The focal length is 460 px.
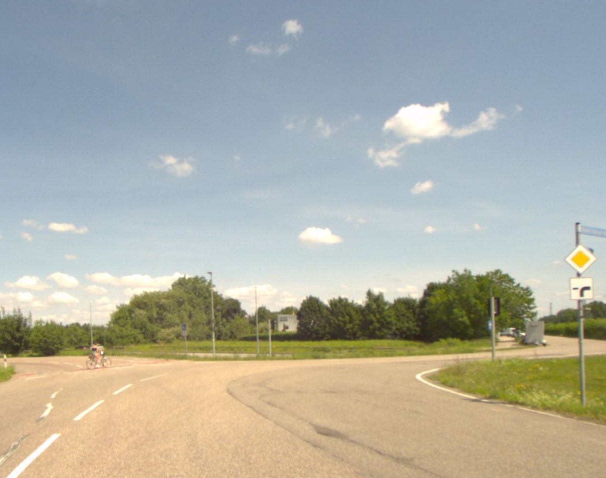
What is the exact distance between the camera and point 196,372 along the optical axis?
20.2m

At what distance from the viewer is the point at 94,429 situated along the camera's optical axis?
752 cm

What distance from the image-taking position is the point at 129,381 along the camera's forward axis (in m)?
17.3

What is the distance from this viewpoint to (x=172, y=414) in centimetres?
909

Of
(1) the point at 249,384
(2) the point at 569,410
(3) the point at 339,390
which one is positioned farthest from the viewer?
(1) the point at 249,384

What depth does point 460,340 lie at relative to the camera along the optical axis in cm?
5597

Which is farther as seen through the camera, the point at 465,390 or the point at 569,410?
the point at 465,390

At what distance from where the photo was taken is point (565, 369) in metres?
18.7

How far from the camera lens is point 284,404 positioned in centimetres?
980

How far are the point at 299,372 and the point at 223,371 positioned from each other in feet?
11.5

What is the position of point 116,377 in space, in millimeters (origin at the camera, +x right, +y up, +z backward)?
(-8804, -6374, -19631)

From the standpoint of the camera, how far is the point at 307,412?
8856mm

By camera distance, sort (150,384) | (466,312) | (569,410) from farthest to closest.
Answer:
(466,312)
(150,384)
(569,410)

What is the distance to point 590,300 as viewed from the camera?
9661mm

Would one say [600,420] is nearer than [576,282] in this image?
Yes

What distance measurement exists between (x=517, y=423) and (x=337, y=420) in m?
2.85

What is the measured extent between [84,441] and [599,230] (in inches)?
397

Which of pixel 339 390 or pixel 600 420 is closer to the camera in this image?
pixel 600 420

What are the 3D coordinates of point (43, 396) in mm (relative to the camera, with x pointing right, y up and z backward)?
(-8717, -5102, -13284)

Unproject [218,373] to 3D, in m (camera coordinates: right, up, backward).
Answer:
(-3.51, -5.51, -18.24)

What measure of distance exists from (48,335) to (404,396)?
49947 millimetres

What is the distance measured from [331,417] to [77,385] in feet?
41.4

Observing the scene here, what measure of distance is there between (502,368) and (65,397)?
48.8 feet
